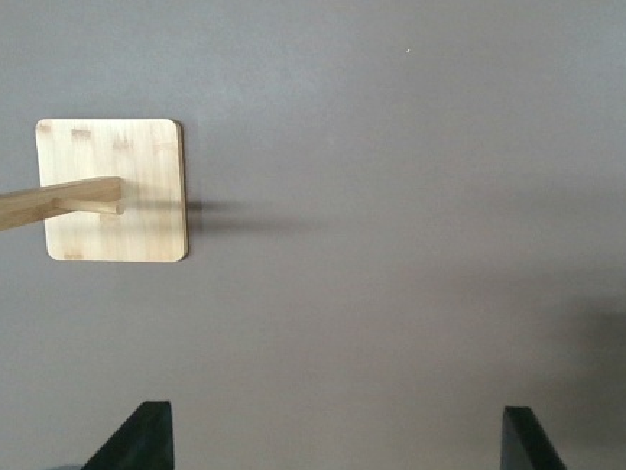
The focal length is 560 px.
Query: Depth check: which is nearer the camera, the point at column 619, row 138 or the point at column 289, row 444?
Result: the point at column 619, row 138
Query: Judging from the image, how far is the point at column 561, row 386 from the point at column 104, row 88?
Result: 618 mm
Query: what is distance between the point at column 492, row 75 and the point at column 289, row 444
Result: 489 mm
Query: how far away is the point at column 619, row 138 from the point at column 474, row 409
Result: 350 mm
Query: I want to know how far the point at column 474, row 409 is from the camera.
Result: 648 mm
